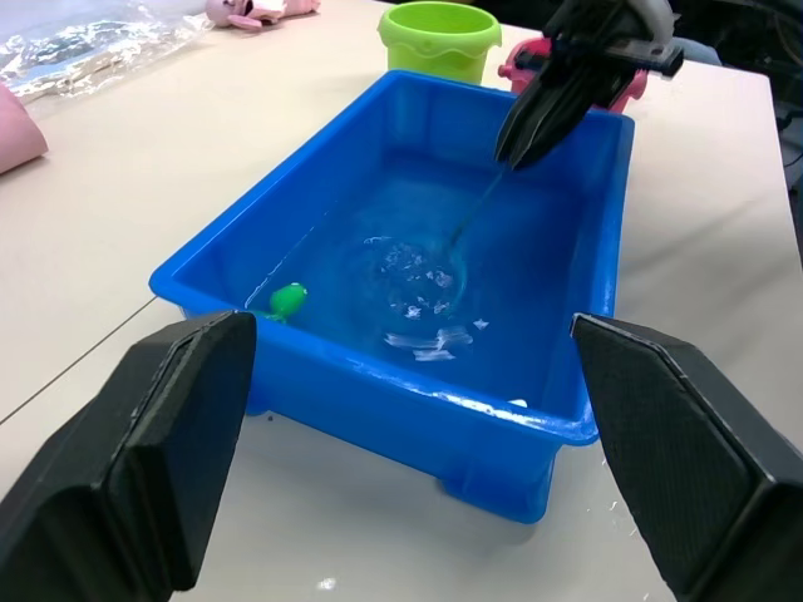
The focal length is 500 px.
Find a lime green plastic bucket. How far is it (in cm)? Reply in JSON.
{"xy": [436, 38], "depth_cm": 40.9}
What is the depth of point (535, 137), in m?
0.285
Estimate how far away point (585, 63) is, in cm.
27.1
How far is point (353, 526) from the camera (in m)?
0.210
